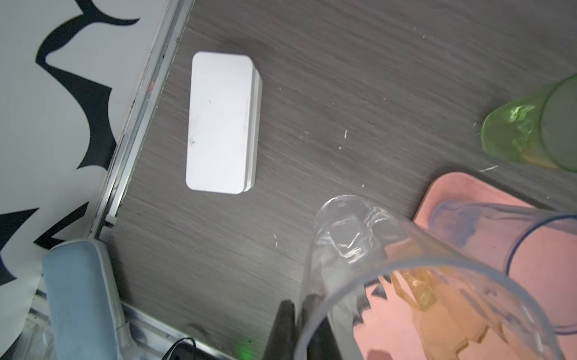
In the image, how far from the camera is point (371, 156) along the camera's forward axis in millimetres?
302

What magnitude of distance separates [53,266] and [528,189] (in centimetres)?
61.6

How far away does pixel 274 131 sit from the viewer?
1.024ft

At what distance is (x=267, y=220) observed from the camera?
12.72 inches

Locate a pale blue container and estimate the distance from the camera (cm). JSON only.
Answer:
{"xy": [78, 312], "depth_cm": 31.2}

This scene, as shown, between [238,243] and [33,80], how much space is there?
274mm

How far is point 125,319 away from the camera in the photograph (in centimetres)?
35.2

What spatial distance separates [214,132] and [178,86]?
0.360ft

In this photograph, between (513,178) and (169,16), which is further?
(169,16)

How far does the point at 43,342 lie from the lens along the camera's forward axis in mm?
363

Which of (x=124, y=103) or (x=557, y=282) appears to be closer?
(x=557, y=282)

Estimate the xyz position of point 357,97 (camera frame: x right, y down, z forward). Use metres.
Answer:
(0.089, -0.099, 0.298)

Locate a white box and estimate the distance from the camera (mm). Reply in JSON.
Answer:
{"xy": [221, 122], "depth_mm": 262}

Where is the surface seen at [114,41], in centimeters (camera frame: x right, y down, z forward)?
(-22.4, -16.7, 31.5)

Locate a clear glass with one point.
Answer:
(347, 232)

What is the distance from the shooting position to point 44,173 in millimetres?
305

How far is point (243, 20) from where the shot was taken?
0.999 feet

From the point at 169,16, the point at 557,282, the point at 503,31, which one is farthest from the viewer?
the point at 169,16

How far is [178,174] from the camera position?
33.0cm

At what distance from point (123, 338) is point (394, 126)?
17.51 inches
